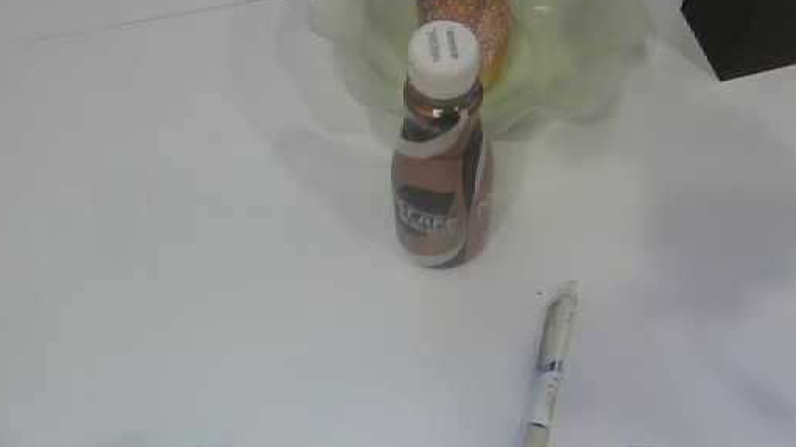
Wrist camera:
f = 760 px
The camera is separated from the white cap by 33.5 cm.
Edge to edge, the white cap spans 3.1 cm.
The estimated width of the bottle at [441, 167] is 4.7 cm.
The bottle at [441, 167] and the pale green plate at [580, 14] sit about 22.3 cm from each other.
